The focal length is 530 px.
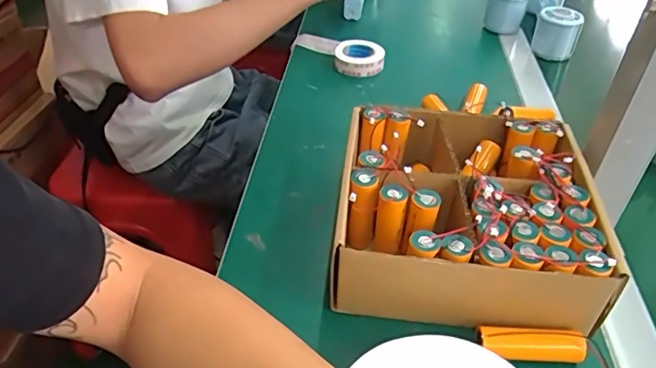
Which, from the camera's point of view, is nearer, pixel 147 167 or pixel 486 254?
pixel 486 254

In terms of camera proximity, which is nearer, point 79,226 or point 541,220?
point 79,226

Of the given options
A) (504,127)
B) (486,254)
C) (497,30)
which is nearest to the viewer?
(486,254)

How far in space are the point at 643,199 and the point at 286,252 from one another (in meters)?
0.43

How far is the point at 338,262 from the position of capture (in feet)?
1.21

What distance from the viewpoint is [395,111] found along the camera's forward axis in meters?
0.49

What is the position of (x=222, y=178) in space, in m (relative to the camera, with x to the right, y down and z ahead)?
(-0.183, -0.009, 0.930)

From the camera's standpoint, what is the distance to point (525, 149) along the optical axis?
0.44m

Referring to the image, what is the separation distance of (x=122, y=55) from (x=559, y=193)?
49.9 centimetres

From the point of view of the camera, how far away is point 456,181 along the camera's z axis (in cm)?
41.7

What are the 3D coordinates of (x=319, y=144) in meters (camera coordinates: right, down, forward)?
(-0.009, -0.042, 0.567)

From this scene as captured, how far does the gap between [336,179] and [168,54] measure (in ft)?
0.91

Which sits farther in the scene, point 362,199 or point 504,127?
point 504,127

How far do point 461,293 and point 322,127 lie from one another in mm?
286

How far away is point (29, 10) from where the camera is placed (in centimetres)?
94.4

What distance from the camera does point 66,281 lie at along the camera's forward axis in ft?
0.96

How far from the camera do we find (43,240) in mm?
287

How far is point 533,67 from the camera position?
0.73 m

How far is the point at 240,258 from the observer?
0.45m

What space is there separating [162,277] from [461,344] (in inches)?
8.05

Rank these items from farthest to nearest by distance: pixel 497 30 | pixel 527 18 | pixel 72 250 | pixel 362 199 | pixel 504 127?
pixel 527 18, pixel 497 30, pixel 504 127, pixel 362 199, pixel 72 250

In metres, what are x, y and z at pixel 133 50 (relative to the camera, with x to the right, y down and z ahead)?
(-0.228, -0.157, 0.626)

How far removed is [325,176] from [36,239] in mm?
286
